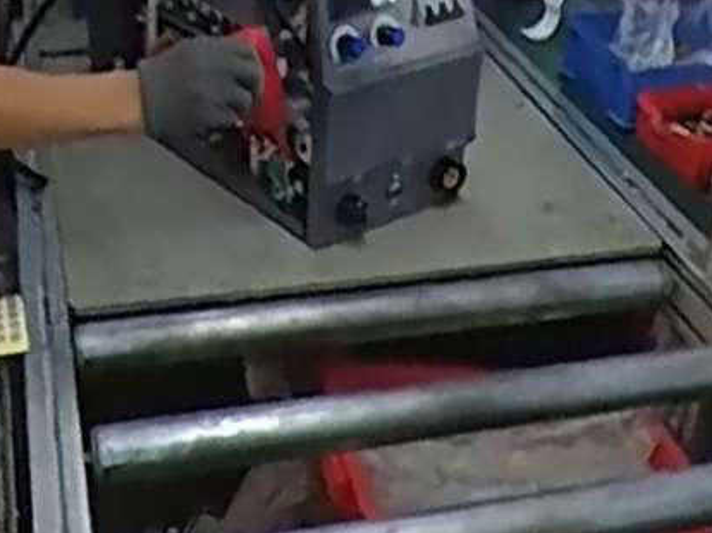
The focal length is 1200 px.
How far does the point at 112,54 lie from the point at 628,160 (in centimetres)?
69.4

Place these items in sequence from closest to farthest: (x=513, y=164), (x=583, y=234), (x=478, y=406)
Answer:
(x=478, y=406), (x=583, y=234), (x=513, y=164)

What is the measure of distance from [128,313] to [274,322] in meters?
0.148

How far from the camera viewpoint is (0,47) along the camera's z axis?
1.678 m

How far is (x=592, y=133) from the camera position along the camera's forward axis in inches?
62.17

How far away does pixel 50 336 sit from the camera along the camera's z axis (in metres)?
1.113

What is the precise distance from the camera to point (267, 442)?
1048mm

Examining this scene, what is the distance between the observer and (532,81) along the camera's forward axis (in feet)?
5.302

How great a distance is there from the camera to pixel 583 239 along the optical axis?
134.3 cm

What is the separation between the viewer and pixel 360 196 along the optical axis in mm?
1256

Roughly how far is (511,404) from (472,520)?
0.643ft

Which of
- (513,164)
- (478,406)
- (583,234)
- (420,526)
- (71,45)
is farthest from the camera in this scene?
(71,45)

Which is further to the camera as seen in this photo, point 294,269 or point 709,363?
point 294,269

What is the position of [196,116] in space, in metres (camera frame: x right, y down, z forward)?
(-0.157, -0.148, 1.182)

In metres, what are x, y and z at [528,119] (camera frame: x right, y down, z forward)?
(0.228, -0.194, 1.585)

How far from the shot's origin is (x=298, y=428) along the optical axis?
103.5cm

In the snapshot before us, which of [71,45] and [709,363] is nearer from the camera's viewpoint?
[709,363]

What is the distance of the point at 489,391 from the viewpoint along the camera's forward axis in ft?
3.569

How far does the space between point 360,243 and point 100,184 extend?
0.287m

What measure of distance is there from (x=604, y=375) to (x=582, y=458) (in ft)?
0.639

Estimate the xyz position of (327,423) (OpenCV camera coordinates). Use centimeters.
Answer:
(-2.5, 13.6, 104.6)

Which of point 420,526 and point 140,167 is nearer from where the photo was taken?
point 420,526

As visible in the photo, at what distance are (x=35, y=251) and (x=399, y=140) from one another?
410mm
